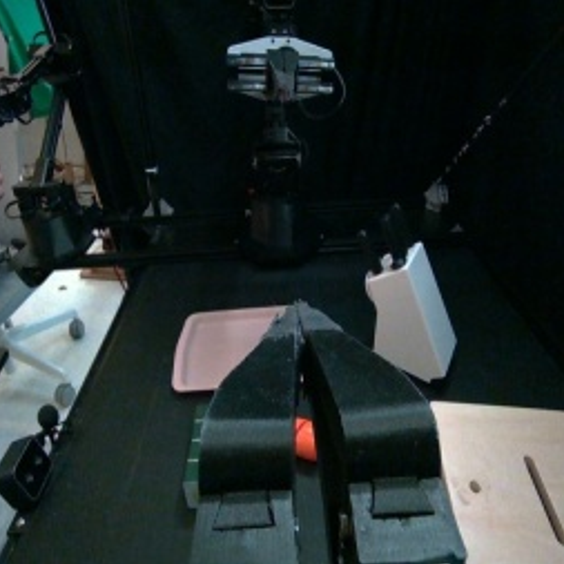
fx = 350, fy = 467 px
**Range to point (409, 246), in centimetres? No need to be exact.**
52

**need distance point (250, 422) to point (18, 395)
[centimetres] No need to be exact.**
184

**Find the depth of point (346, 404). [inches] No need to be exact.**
3

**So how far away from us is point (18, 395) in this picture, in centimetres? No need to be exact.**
150

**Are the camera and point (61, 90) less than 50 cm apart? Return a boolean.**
False

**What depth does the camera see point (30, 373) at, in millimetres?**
1590

